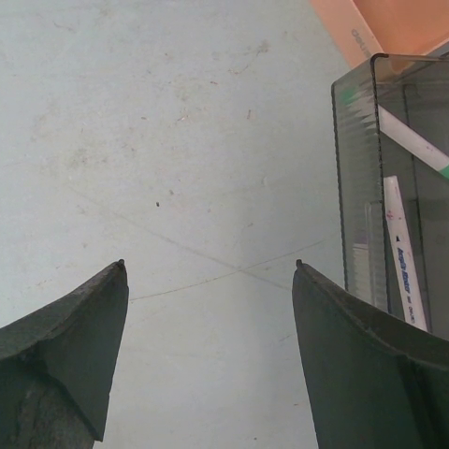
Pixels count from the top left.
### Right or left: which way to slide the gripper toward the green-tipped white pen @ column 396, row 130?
right

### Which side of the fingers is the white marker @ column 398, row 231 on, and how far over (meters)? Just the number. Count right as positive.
0.131

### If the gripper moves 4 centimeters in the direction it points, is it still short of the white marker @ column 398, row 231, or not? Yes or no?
Yes.

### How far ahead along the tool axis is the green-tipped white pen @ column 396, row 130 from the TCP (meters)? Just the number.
0.145

